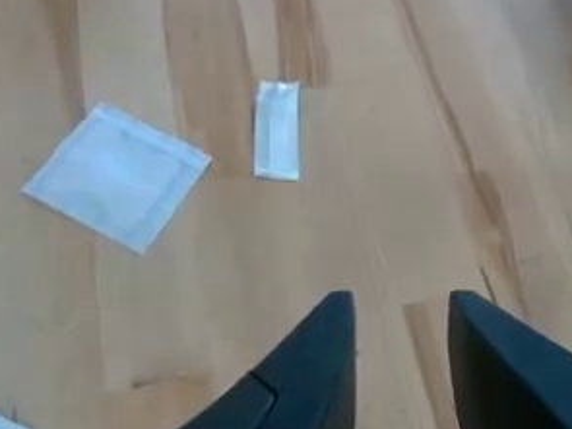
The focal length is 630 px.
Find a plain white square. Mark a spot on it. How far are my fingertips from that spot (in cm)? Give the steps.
Where the fingertips would meet: pixel (417, 327), depth: about 10.9 cm
Plain white square: pixel (119, 173), depth: about 29.9 cm
Forward = object depth - fingertip depth = 29.9 - 10.9 = 19.0 cm
Right of the fingertips: about -12.3 cm
Down from the fingertips: about -4.0 cm
Straight-line distance = sqrt(forward^2 + right^2 + down^2) = sqrt(19.0^2 + (-12.3)^2 + (-4.0)^2) = 23.0 cm
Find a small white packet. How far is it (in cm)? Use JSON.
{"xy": [274, 165], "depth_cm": 31.4}
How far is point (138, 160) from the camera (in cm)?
30.4
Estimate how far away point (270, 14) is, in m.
0.360
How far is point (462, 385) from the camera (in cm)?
9.5
